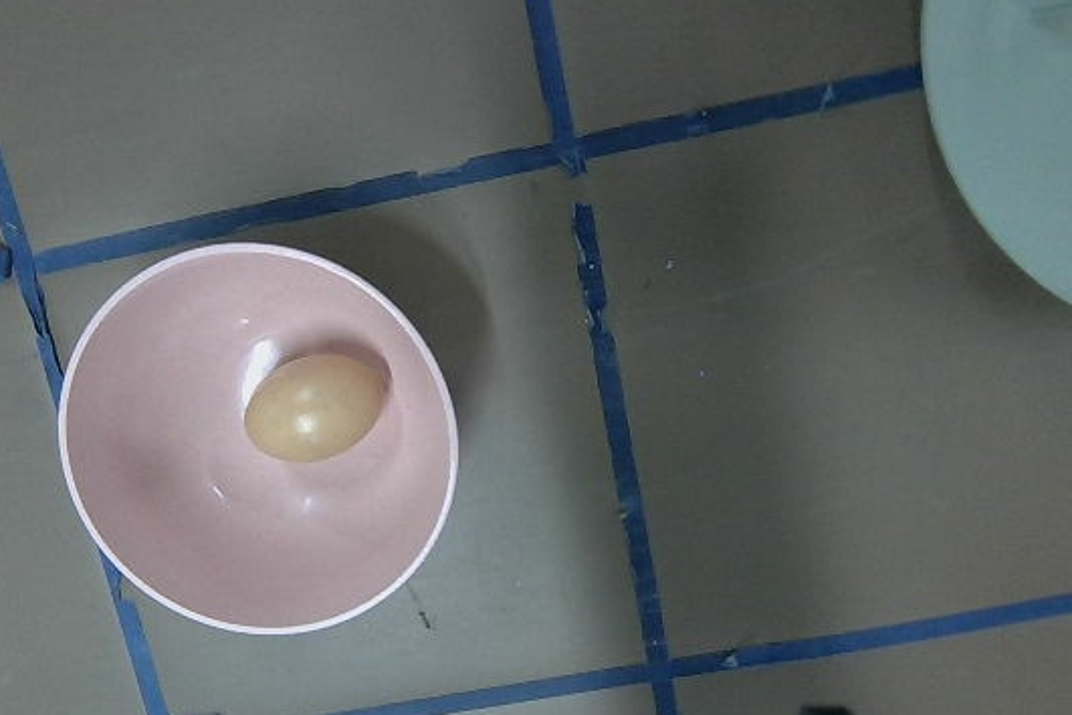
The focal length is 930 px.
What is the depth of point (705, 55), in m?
0.369
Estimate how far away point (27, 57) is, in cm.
38.5
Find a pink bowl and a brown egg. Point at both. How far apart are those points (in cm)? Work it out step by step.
Pink bowl: at (249, 540), depth ≈ 39.8 cm
Brown egg: at (319, 402), depth ≈ 37.2 cm
Difference in the image plane ≈ 6.7 cm
Depth difference = 39.8 − 37.2 = 2.6 cm
Total distance = √(difference in the image plane² + depth difference²) = √(6.7² + 2.6²) = 7.2 cm
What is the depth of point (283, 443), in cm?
37.7
